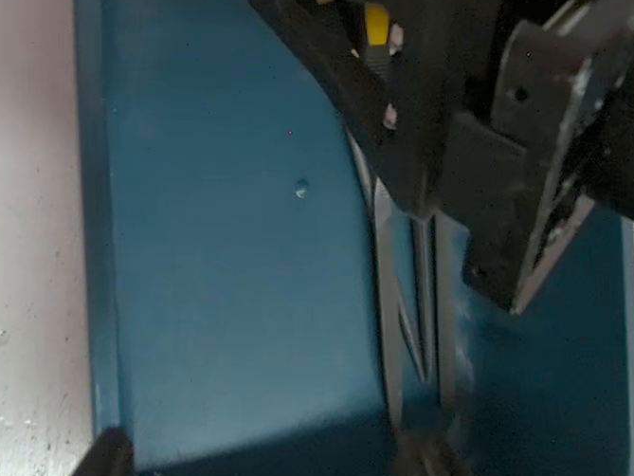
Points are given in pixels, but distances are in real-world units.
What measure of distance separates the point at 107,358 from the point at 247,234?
0.085m

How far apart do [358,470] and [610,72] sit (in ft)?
0.555

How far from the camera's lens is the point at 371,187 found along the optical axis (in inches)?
9.14

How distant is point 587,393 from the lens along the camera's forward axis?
0.746 feet

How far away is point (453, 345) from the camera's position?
25.5 cm

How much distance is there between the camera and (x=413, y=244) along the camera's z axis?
0.807ft

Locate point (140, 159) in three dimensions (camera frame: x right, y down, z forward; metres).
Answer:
(-0.055, -0.023, 0.192)

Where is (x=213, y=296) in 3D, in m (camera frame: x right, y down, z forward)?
(-0.034, 0.016, 0.211)

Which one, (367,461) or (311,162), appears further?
(367,461)

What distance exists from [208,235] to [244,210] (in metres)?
0.014

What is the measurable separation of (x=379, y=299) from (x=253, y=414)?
58 millimetres

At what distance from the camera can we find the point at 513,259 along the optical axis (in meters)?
0.134

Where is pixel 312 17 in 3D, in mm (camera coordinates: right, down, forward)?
(-2, -58, 171)

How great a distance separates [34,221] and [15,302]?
0.86 inches

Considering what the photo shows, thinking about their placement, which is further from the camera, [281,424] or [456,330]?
[456,330]

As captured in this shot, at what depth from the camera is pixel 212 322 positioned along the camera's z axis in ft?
0.695

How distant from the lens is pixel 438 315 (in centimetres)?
25.1

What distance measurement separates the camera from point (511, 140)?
120mm

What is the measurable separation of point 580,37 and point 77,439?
17.2cm

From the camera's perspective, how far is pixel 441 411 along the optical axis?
0.846ft
